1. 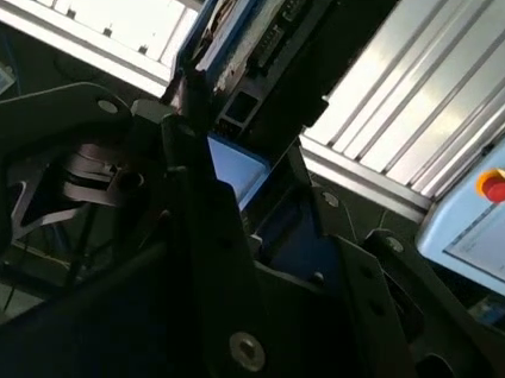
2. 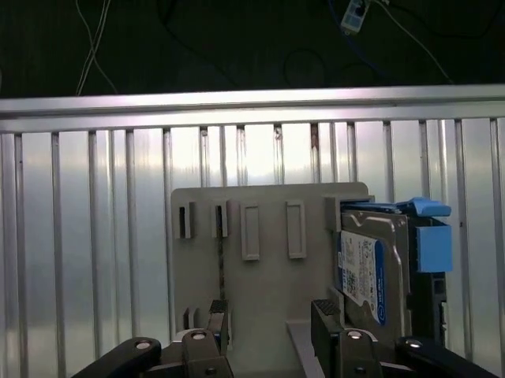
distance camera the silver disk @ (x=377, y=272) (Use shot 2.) roughly 22.0 centimetres
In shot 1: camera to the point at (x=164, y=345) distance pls roughly 6.9 centimetres
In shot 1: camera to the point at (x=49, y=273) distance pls roughly 162.4 centimetres
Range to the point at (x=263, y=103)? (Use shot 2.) roughly 33.8 centimetres
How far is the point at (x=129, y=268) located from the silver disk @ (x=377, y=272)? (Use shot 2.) roughly 24.7 centimetres
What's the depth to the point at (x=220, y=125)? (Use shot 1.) roughly 12.0 centimetres
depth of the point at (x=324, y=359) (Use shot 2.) roughly 12.2 centimetres
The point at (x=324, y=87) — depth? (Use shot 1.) roughly 11.5 centimetres
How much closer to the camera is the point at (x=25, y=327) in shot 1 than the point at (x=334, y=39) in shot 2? 112.3 centimetres
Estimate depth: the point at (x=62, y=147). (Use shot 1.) roughly 9.1 centimetres
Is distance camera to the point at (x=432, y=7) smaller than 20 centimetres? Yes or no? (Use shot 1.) no
